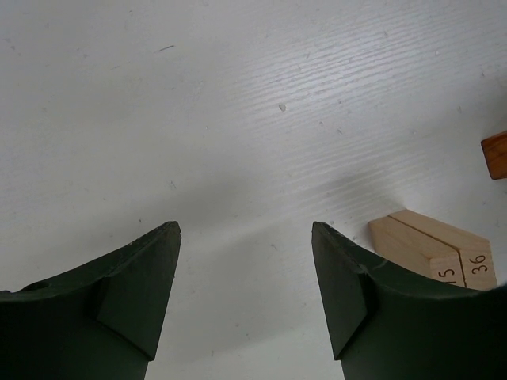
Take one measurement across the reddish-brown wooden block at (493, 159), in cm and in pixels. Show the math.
Actual size ≈ 3.0 cm
Opposite edges: (493, 135), (493, 179)
Size in the image = 179 - 135 = 44 px
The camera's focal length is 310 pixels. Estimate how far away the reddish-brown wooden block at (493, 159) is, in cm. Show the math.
Depth = focal length * actual size / size in the image = 310 * 3.0 / 44 = 21.1 cm
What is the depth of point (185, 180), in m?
0.21
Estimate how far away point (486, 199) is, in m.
0.21
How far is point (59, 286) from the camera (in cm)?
7.4
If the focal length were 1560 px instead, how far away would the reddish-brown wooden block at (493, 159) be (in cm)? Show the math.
Depth = focal length * actual size / size in the image = 1560 * 3.0 / 44 = 106.4 cm
